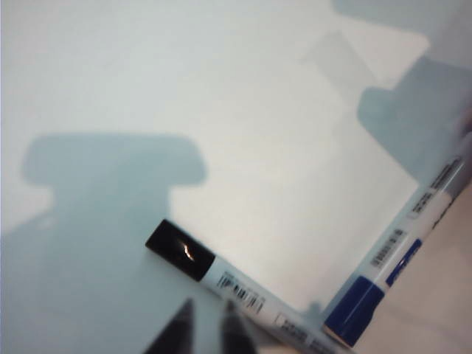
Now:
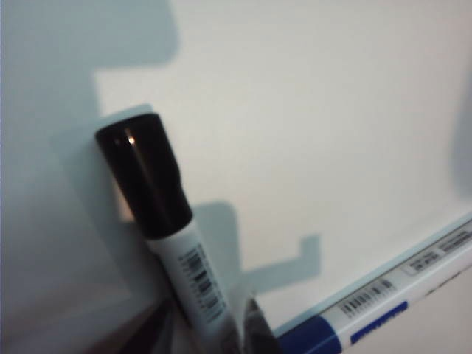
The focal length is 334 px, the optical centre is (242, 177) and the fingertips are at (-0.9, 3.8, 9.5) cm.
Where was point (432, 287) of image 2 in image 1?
[435, 220]
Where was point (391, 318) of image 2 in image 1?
[412, 255]
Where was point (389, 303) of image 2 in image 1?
[404, 246]
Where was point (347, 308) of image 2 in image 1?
[376, 262]
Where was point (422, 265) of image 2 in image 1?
[421, 207]
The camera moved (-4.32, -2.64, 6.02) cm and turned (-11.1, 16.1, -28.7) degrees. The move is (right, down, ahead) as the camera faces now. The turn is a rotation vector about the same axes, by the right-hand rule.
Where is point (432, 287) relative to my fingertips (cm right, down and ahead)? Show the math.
Same point in image 1: (435, 220)
Lens distortion: small
With the camera's turn undone = (435, 220) rotated by (11.1, -16.1, 28.7) degrees = (302, 211)
Disparity in x = 302 - 432 = -130 px
Pixels from centre = 302 - 242 = 60 px
Depth = (focal length · move right - pixels from centre · move ahead) / disparity = (334 · (-4.32) - 60 · 6.02) / (-130) = (-1442.88 - 361.2) / (-130) = -1804.08 / (-130) = 13.9 cm
Right of the camera = (x - centre x) · depth / focal length = (432 - 242) · 13.9 / 334 = 7.9 cm
Down from the camera = (y - centre y) · depth / focal length = (287 - 177) · 13.9 / 334 = 4.6 cm
From the fingertips = (right, down, depth) - fingertips = (7.9, 4.6, 13.9) - (-0.9, 3.8, 9.5) = (8.8, 0.8, 4.4) cm
If I closed now, would that point be between the fingertips? no
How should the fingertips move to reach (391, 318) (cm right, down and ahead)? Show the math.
Same point in image 1: (412, 255)
Lens distortion: small
With the camera's turn undone = (412, 255) rotated by (11.1, -16.1, 28.7) degrees = (270, 229)
Disparity in x = 270 - 391 = -121 px
Pixels from centre = 270 - 242 = 28 px
Depth = (focal length · move right - pixels from centre · move ahead) / disparity = (334 · (-4.32) - 28 · 6.02) / (-121) = (-1442.88 - 168.56) / (-121) = -1611.44 / (-121) = 13.3 cm
Right of the camera = (x - centre x) · depth / focal length = (391 - 242) · 13.3 / 334 = 5.9 cm
Down from the camera = (y - centre y) · depth / focal length = (318 - 177) · 13.3 / 334 = 5.6 cm
From the fingertips = (right, down, depth) - fingertips = (5.9, 5.6, 13.3) - (-0.9, 3.8, 9.5) = (6.8, 1.8, 3.8) cm
If I closed now, would that point be between the fingertips? no
